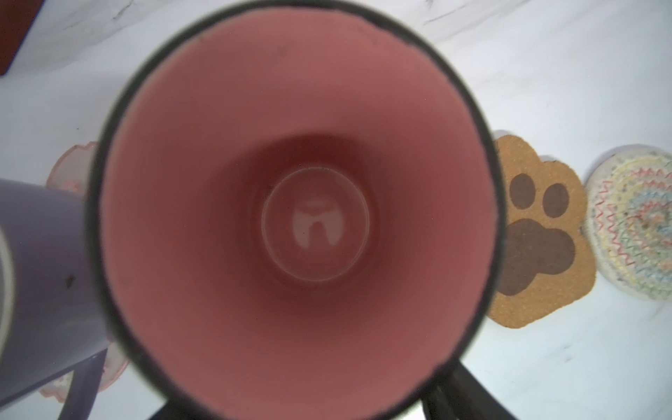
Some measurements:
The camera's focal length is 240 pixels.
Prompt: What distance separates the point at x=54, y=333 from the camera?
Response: ~86 mm

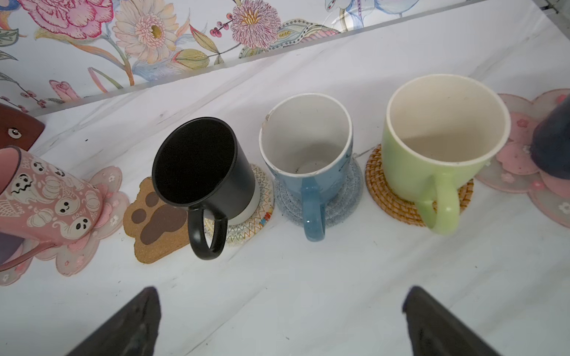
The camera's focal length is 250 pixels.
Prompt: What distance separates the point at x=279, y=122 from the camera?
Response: ~243 mm

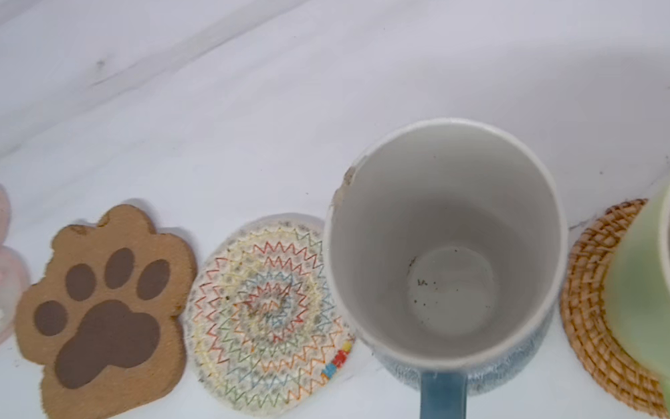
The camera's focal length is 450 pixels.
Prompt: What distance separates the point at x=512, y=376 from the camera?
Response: ~216 mm

